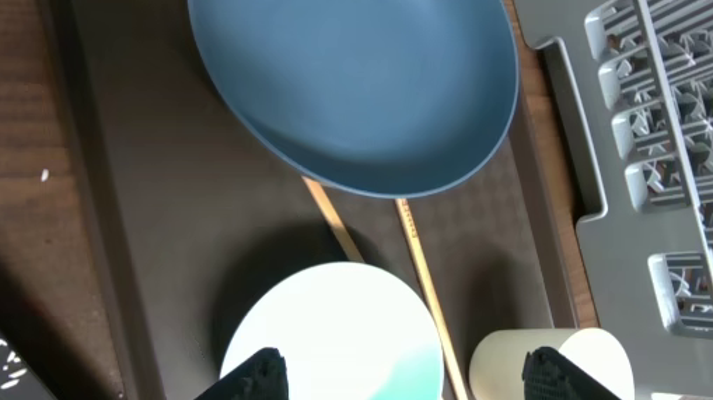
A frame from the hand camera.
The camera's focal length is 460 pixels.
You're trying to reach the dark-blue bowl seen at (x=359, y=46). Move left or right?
I'm going with left.
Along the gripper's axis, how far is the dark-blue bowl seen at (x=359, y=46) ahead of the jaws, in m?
0.253 metres ahead.
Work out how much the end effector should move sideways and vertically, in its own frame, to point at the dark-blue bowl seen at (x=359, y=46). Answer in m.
Move the gripper 0.030 metres left and 0.037 metres up.
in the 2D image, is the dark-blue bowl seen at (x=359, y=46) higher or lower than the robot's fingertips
The dark-blue bowl seen at (x=359, y=46) is higher in the 2D image.
